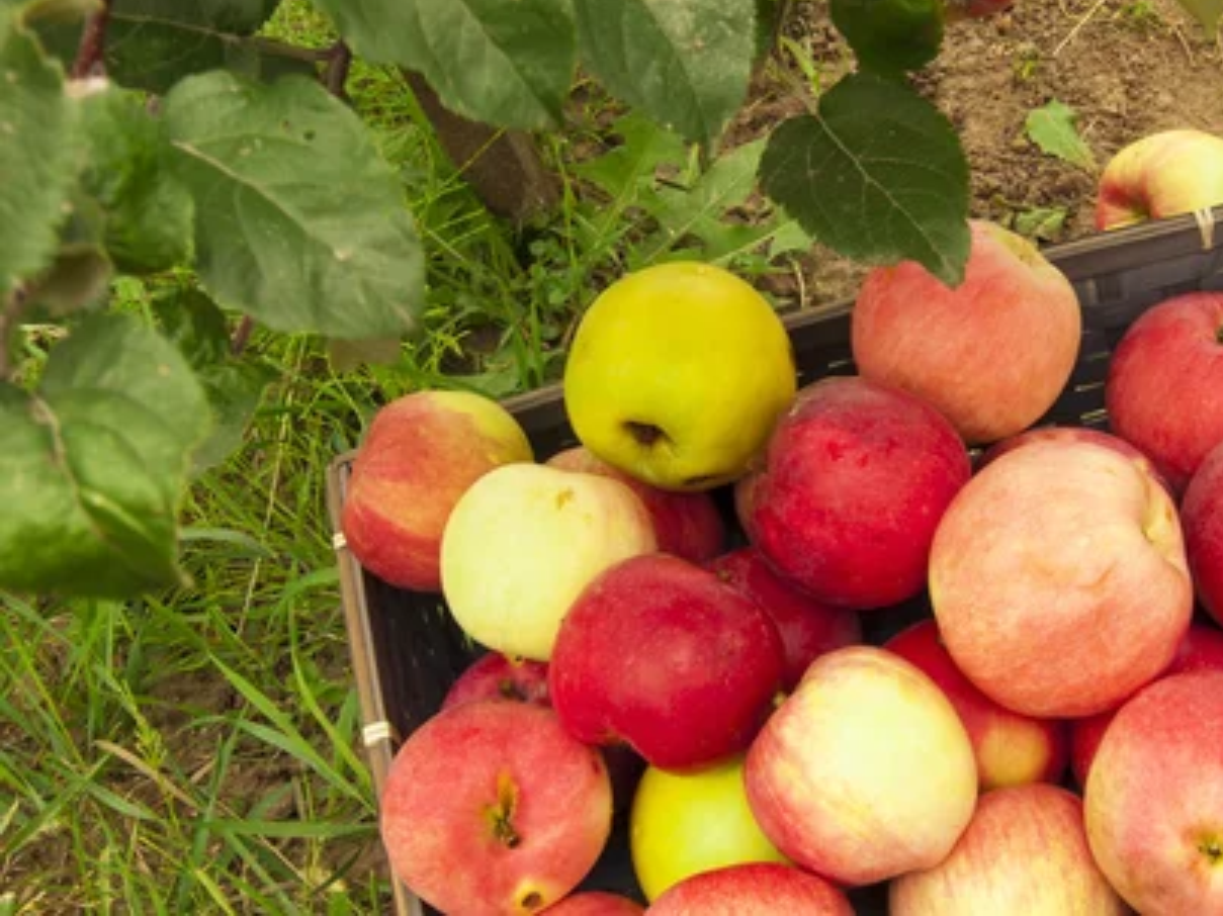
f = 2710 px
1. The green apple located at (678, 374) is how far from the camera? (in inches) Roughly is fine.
34 inches.
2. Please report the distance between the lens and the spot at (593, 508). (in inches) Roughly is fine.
34 inches.
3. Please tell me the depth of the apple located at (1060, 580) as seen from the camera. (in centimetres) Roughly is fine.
79 centimetres.
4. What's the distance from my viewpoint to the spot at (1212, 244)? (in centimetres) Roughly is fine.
98 centimetres.
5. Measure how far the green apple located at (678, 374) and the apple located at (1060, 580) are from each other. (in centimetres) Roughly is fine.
15 centimetres.
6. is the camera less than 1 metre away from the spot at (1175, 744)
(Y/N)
Y.
